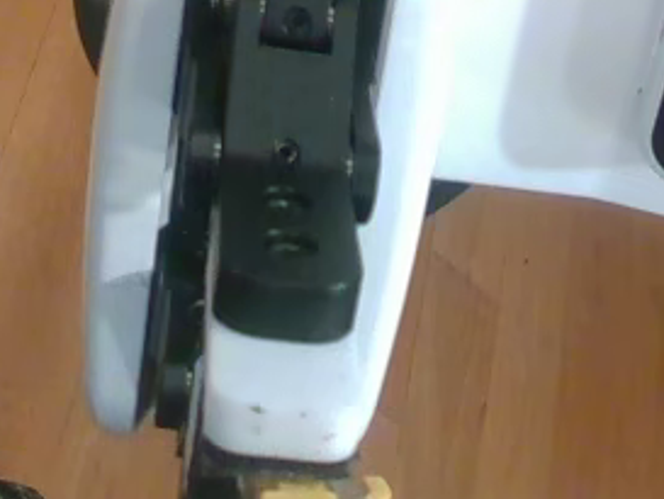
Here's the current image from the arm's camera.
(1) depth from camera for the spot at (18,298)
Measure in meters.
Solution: 1.74 meters.
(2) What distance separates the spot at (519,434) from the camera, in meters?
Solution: Roughly 2.50 meters.
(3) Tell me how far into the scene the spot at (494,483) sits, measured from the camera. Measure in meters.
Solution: About 2.42 meters.
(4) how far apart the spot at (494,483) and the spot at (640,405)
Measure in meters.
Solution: Looks like 0.56 meters.
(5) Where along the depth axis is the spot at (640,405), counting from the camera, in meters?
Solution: The camera is 2.86 meters from the spot at (640,405).
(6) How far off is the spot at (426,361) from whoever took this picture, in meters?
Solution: I'd say 2.35 meters.
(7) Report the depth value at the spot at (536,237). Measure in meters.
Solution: Estimated at 2.69 meters.
